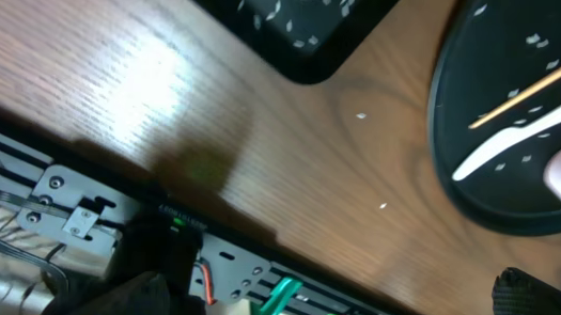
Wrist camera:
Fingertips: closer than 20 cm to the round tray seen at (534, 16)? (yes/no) No.
